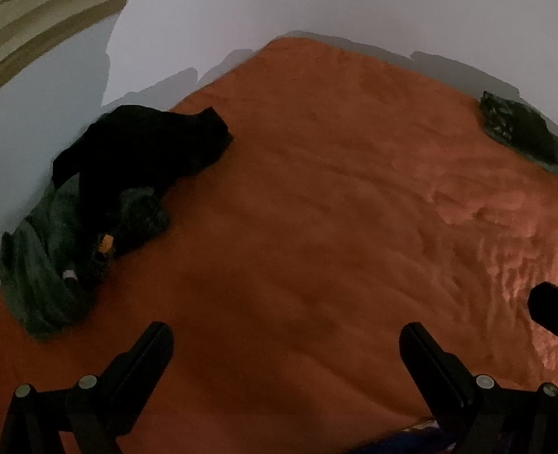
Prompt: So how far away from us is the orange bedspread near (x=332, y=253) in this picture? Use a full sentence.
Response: In camera coordinates, the orange bedspread near (x=332, y=253) has a depth of 41.0 cm.

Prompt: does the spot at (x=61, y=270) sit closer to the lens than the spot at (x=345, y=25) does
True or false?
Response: True.

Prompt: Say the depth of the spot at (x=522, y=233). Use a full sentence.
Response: The depth at the spot at (x=522, y=233) is 41.7 cm.

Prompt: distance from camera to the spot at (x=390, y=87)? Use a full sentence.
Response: The spot at (x=390, y=87) has a depth from the camera of 71.2 cm.

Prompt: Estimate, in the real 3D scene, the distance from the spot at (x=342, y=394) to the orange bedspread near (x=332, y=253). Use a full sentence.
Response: The 3D distance between the spot at (x=342, y=394) and the orange bedspread near (x=332, y=253) comes to 20.8 cm.

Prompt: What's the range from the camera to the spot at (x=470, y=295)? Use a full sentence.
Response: The spot at (x=470, y=295) sits 35.7 cm from the camera.

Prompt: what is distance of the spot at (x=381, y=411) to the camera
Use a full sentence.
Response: The depth at the spot at (x=381, y=411) is 27.1 cm.

